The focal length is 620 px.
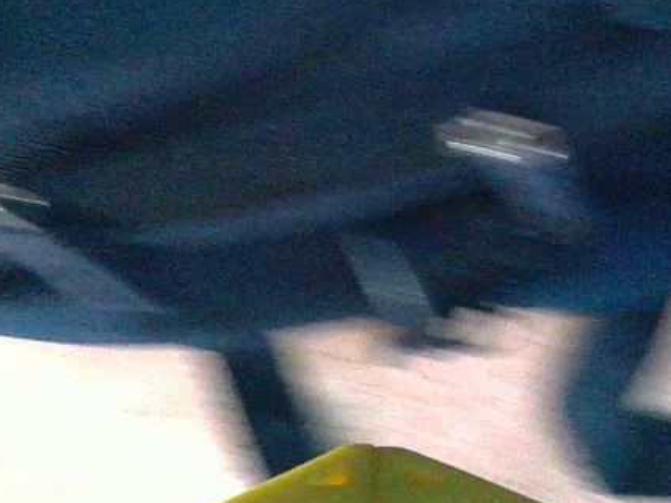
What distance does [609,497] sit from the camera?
0.603 feet

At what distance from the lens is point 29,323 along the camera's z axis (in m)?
0.176

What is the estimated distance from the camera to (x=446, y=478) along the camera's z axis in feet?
0.256

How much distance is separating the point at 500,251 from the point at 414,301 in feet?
0.092

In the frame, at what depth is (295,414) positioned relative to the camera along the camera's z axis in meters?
0.182

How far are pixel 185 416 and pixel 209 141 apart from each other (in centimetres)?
8.0

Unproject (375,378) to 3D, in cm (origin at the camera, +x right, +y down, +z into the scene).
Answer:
(1.2, 3.7, 18.1)

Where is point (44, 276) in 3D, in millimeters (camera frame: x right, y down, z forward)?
(-80, 7, 173)

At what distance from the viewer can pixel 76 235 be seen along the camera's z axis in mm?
171

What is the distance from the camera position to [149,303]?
17.4 cm

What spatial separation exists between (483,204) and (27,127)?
124 mm

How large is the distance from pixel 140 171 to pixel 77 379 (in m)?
0.064

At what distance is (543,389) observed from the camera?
18.0 centimetres

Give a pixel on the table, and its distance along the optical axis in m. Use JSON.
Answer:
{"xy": [24, 464], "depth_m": 0.185}

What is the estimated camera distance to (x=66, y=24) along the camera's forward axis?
0.529ft

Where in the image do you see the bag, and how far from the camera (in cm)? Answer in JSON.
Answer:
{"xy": [259, 74], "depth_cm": 16.1}
